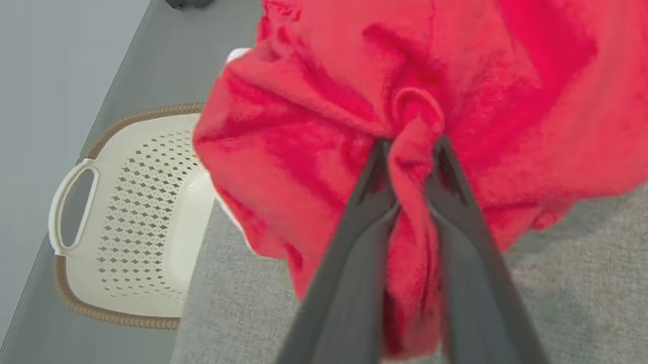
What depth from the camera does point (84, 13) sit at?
0.649 meters

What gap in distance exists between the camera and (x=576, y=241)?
0.134 m

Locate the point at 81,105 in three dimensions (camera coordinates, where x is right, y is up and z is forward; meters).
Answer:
(-0.365, 0.121, 0.676)

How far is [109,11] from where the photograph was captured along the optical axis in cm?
68.0

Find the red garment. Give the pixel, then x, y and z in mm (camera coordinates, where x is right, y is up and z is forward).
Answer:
[551, 27], at (64, 44, 102)

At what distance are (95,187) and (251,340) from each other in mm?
477

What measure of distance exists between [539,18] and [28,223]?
725 mm

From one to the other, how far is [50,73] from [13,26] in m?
0.076

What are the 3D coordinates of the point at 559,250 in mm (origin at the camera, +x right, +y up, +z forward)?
(83, -25, 136)

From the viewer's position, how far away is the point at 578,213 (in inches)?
5.32

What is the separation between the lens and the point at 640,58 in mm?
97

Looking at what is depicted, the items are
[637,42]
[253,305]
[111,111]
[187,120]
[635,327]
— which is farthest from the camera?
[111,111]

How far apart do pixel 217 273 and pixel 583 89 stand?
0.178 metres

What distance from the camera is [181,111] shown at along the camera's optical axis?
543 millimetres

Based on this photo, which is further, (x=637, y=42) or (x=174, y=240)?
(x=174, y=240)

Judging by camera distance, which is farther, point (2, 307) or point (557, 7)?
point (2, 307)

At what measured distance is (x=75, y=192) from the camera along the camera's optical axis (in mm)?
610

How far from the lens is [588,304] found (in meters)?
0.129

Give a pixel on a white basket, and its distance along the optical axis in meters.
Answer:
(132,220), 0.617 meters
